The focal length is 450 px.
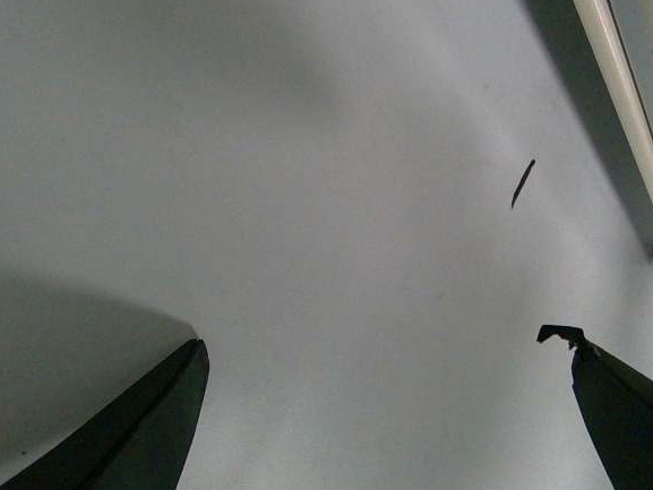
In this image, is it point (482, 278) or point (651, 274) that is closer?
point (482, 278)

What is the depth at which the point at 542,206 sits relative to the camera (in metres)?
0.186

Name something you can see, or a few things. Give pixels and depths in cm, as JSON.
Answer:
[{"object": "table", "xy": [523, 181], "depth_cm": 17.4}]

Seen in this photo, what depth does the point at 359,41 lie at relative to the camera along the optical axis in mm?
116

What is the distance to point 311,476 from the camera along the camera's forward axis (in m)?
0.125

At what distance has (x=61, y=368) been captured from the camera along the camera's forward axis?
0.085 metres

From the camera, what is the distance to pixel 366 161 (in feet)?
0.403

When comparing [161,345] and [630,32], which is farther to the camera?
[630,32]

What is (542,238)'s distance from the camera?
190mm

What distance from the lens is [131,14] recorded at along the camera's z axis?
82 mm

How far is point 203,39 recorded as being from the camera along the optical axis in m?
0.091

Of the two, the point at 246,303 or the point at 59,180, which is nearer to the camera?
the point at 59,180

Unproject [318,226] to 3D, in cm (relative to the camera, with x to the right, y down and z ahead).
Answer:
(-0.2, -0.5, 11.6)

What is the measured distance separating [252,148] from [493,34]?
9.8 cm

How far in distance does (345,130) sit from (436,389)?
0.096 m

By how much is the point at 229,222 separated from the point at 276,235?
0.013m

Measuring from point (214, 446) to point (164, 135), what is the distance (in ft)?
0.231

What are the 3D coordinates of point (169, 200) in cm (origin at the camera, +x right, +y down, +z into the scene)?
(-3.2, -0.9, 9.2)
